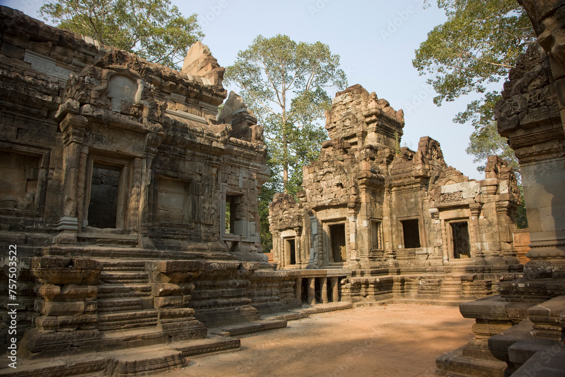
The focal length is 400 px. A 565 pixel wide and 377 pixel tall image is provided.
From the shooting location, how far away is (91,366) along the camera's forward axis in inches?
190

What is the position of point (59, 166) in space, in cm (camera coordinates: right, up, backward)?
(-400, 40, -723)

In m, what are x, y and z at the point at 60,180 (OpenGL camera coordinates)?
(-3.98, 0.14, -7.20)

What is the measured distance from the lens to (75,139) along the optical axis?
6.99 m

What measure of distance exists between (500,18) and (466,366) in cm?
1369

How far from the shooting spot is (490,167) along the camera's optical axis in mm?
13719

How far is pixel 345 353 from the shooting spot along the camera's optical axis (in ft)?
20.1

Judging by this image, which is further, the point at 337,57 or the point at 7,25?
the point at 337,57

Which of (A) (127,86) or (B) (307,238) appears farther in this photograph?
(B) (307,238)

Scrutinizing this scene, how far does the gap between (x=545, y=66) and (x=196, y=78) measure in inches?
321

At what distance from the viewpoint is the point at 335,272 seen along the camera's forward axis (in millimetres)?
13320

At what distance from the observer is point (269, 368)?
527 centimetres

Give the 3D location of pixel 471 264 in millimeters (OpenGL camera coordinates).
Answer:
(6351, -2544, -13531)

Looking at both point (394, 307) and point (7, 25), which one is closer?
point (7, 25)

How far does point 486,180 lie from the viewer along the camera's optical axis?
1368 cm

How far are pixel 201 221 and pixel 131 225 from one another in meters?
1.86

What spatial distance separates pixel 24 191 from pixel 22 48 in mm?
2834

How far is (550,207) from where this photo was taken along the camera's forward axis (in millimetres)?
5160

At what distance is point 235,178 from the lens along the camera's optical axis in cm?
1032

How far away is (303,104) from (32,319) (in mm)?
21353

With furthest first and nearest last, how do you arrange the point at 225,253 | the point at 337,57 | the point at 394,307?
the point at 337,57, the point at 394,307, the point at 225,253

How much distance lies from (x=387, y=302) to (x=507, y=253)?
13.8 feet

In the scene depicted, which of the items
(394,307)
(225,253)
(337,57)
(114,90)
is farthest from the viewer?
(337,57)
